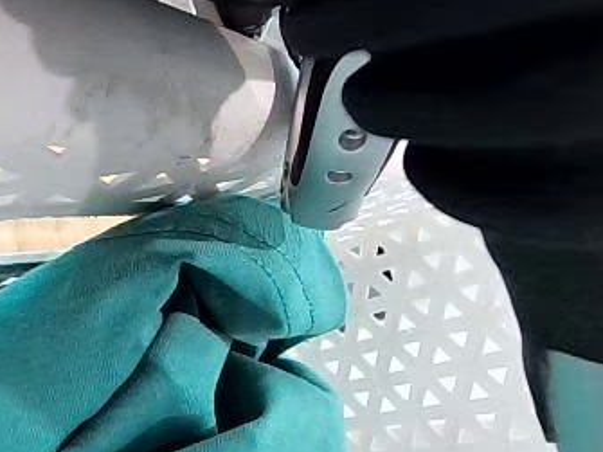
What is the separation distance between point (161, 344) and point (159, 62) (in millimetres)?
54

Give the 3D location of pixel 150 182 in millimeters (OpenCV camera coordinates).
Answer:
(-27, -8, 93)

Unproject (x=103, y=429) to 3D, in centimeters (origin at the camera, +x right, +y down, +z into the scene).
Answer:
(-3.7, 3.7, 9.8)

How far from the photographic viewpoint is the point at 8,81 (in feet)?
0.19

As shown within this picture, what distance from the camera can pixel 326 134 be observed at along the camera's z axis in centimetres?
8.8

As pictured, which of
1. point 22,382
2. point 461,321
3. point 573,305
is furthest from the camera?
point 461,321

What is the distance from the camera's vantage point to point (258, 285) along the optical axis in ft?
0.35

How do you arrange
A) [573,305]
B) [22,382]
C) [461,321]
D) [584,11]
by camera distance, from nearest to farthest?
[584,11]
[573,305]
[22,382]
[461,321]

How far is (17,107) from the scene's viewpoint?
59 millimetres

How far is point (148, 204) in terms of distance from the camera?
101mm

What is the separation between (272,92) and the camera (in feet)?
0.32

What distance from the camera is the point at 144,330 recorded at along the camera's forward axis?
3.93 inches

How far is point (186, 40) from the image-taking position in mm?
79

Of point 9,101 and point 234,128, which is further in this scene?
point 234,128

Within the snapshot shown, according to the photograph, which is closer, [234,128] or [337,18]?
[337,18]

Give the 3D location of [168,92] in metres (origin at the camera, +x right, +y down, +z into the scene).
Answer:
(-0.020, -0.020, 0.078)

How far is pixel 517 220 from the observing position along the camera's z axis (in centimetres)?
6.3

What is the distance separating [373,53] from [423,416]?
160 millimetres

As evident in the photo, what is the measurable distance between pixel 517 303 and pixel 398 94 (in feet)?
0.11

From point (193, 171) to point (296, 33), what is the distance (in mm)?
41

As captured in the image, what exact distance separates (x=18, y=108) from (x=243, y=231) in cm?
5.4

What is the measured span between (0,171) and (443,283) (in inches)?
6.32

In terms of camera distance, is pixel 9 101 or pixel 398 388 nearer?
pixel 9 101
